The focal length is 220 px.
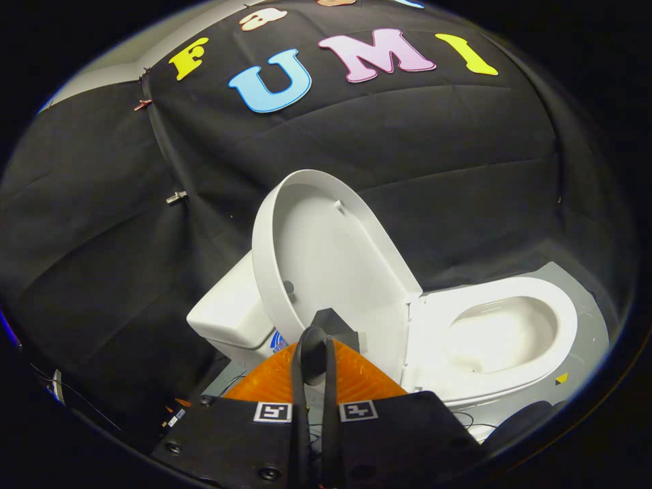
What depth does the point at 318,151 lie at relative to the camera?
774mm

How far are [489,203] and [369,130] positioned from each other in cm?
58.0

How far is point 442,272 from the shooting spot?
3.127ft

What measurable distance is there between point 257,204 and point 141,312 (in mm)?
824

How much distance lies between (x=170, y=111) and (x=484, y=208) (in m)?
1.62

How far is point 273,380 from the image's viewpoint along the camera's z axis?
0.09 meters

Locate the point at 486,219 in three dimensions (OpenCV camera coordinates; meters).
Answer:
(0.682, -0.128, 0.762)

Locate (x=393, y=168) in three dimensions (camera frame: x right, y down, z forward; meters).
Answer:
(0.250, -0.324, 0.753)

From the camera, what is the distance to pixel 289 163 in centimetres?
82.4

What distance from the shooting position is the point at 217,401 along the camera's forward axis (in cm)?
5.8

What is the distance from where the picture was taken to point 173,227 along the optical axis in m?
0.94

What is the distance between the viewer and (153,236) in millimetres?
840

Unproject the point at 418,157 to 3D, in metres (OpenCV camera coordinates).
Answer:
(0.339, -0.366, 0.705)

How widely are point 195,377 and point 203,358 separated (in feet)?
0.48

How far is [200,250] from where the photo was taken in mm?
1044

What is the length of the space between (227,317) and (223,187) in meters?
0.93

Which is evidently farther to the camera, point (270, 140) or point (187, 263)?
point (187, 263)

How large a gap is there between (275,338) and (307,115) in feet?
2.72

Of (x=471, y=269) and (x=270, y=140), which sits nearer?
(x=270, y=140)

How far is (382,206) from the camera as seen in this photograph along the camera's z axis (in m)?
0.85

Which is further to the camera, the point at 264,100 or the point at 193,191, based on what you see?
the point at 193,191
